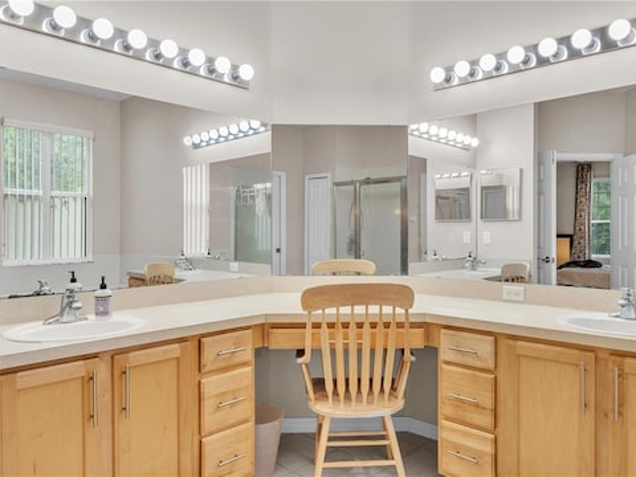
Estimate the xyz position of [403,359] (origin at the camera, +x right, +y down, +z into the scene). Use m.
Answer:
(0.36, 0.51, 2.04)

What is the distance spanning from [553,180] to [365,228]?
103 cm

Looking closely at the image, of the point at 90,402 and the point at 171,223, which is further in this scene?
the point at 171,223

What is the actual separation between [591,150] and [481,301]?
0.89m

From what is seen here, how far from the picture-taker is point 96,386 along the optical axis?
1658 millimetres

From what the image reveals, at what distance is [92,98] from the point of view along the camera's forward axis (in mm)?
2193

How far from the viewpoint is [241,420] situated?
2073mm

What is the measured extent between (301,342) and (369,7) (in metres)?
1.92

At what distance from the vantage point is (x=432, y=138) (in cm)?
270

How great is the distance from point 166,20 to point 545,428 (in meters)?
2.53

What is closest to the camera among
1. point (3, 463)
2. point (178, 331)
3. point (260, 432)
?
point (3, 463)

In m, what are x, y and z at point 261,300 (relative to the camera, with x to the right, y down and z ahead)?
(-0.29, 0.32, 2.55)

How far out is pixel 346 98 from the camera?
2813 mm

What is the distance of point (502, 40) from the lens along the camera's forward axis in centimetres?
248

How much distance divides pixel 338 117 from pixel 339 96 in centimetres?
13

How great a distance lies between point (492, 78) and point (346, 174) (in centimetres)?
94

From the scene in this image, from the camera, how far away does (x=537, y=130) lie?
233 cm

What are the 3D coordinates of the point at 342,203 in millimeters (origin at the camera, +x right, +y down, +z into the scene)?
(144, -202, 2795)

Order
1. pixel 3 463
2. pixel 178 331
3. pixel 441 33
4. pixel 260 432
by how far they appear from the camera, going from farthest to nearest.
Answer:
pixel 441 33 → pixel 260 432 → pixel 178 331 → pixel 3 463

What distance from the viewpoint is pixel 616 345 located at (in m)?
1.60

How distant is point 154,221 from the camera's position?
2395 mm

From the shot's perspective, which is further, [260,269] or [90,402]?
[260,269]

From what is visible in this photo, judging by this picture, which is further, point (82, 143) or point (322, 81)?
point (322, 81)
